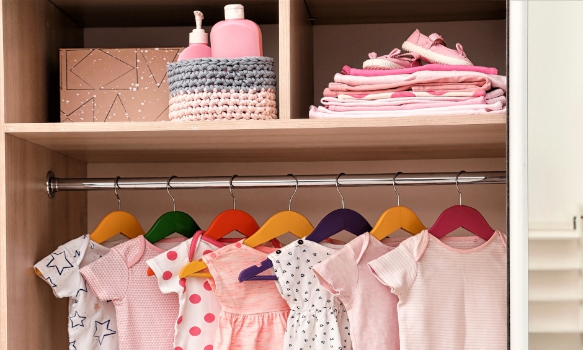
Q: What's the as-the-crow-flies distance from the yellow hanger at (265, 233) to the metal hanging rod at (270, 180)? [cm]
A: My estimate is 10.0 centimeters.
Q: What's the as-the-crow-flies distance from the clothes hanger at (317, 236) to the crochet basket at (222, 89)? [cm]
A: My estimate is 30.9 centimeters.
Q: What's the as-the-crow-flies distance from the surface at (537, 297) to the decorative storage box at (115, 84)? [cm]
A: My estimate is 79.8 centimeters.
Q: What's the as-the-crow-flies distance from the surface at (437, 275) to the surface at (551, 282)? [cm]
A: My estimate is 33.9 centimeters.
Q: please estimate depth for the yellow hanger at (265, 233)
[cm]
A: 157.9 centimeters, roughly.
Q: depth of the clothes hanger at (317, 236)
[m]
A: The depth is 1.564 meters.
